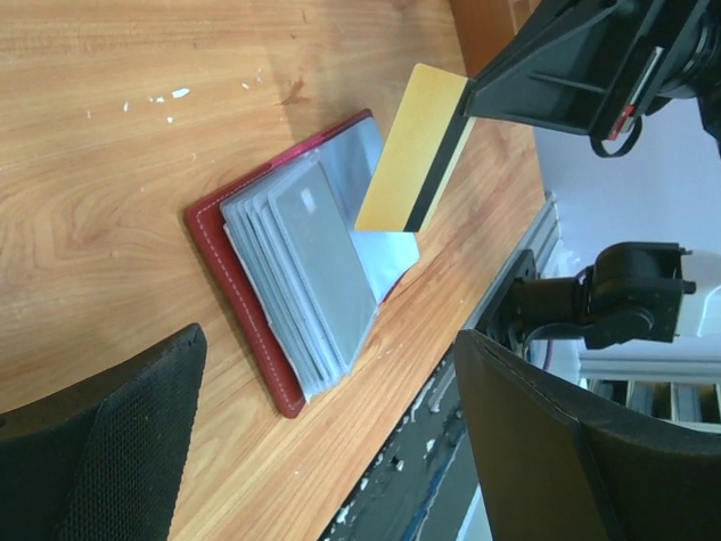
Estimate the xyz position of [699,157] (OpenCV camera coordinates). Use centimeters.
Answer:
(44.3, -14.7, 66.4)

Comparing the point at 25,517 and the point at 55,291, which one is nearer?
the point at 25,517

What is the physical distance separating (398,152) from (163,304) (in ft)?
0.43

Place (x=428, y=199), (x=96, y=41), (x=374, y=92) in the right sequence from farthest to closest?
(x=374, y=92) > (x=428, y=199) > (x=96, y=41)

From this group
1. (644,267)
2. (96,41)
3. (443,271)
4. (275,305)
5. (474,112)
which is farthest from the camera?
(644,267)

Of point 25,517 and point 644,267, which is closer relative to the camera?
point 25,517

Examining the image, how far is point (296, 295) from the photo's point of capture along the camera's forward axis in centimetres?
20.7

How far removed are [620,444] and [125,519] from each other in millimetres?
86

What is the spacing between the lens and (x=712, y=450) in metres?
0.06

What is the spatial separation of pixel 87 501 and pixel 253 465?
0.445 ft

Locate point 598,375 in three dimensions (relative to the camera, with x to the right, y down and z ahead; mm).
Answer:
(396, 175, 837)

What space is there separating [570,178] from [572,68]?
52.8 centimetres

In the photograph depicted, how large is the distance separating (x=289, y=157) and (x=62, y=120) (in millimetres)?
106

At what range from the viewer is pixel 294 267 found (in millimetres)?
206

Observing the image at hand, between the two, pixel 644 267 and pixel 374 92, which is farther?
pixel 644 267

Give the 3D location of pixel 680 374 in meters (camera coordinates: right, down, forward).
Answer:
(0.502, 0.163, 0.793)

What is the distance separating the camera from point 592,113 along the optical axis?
0.901 feet

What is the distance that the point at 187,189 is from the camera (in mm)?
187

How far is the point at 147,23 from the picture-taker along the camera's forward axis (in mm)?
177

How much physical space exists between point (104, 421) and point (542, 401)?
79 millimetres

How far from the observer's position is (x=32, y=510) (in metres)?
0.06

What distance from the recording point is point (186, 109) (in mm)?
189

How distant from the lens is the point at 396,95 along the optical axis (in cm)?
34.4
